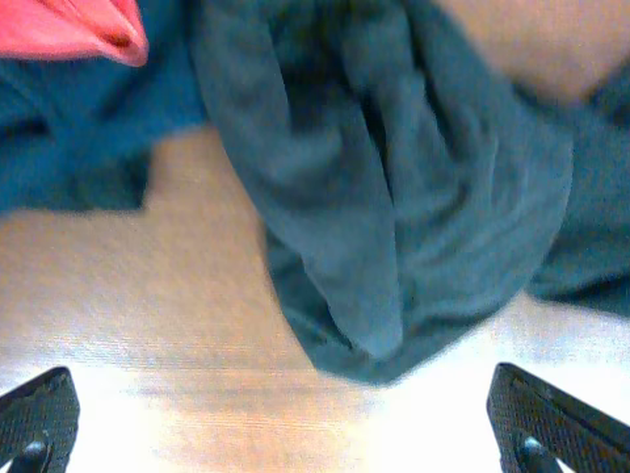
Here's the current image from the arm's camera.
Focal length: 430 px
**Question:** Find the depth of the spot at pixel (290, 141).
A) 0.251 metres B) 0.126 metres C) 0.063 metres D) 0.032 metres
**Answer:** A) 0.251 metres

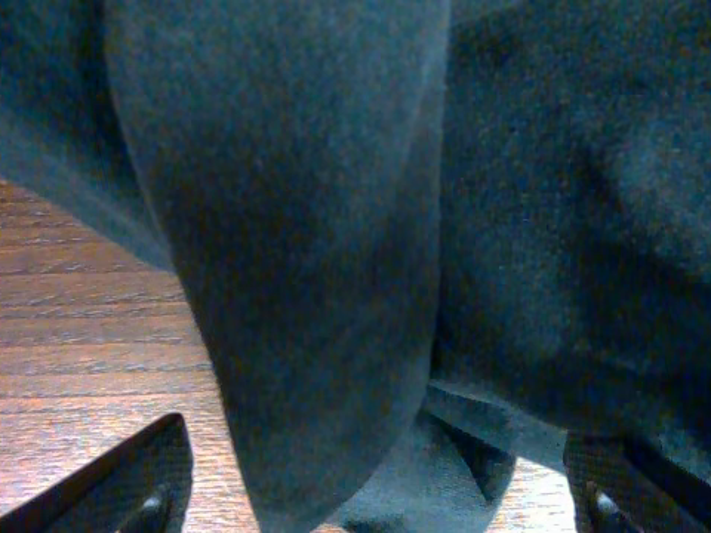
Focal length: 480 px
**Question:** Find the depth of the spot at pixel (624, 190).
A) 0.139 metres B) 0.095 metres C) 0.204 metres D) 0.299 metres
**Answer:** B) 0.095 metres

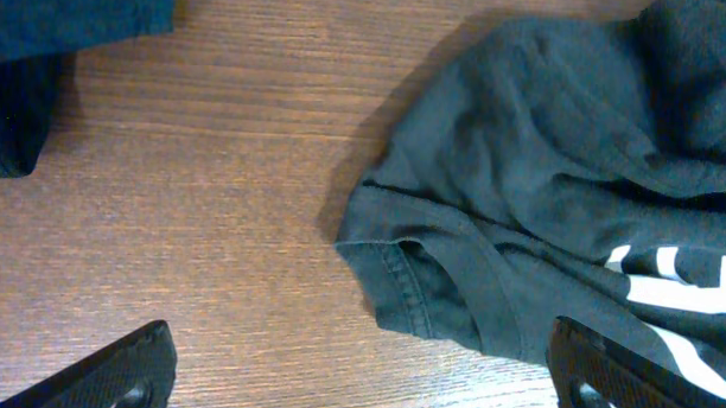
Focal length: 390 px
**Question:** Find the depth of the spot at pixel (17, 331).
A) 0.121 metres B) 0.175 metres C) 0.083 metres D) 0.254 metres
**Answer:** B) 0.175 metres

